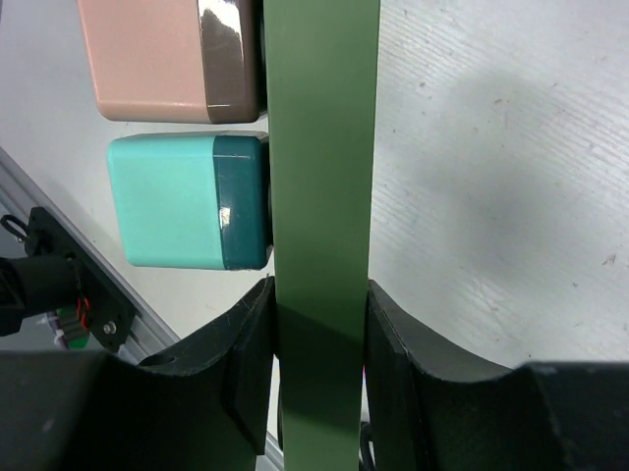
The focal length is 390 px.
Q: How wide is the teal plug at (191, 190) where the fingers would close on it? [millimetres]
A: Close to 45 millimetres.
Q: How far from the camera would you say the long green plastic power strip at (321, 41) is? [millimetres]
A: I'd estimate 91 millimetres.
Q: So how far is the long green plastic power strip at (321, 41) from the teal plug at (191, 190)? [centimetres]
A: That's roughly 5 centimetres.
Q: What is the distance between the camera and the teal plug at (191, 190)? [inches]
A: 4 inches or so.
